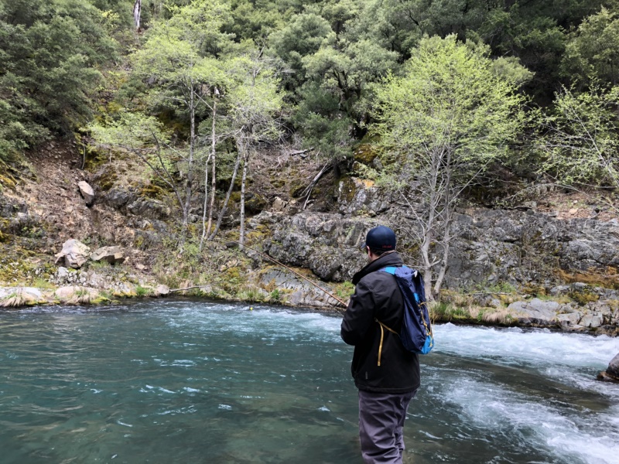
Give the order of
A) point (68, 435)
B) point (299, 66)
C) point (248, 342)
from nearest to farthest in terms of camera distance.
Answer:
point (68, 435)
point (248, 342)
point (299, 66)

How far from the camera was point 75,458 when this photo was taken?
3273 millimetres

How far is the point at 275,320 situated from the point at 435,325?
213 inches

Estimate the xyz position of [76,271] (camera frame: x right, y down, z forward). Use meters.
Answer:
(-8.90, 1.49, 13.30)

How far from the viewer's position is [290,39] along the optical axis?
22.7 metres

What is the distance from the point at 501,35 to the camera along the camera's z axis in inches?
702

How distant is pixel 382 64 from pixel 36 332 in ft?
57.5

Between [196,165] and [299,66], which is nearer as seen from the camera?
[196,165]

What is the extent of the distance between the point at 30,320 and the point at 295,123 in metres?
15.5

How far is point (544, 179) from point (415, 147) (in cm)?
658

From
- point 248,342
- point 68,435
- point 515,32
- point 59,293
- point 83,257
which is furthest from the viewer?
point 515,32

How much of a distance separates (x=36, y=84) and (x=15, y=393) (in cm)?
1774

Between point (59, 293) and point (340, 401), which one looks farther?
point (59, 293)

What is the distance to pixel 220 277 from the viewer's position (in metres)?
16.1

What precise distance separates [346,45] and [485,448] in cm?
2200

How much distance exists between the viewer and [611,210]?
45.1 ft

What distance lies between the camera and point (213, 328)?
9.49 m

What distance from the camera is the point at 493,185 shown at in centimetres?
1662

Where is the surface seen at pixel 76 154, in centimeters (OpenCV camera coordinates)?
(-1297, -434, 1944)

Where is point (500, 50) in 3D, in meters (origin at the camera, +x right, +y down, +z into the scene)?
(10.24, -9.74, 18.70)

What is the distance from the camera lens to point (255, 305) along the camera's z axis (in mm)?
13867

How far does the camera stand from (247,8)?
28.4 m

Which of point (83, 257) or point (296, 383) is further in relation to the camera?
point (83, 257)
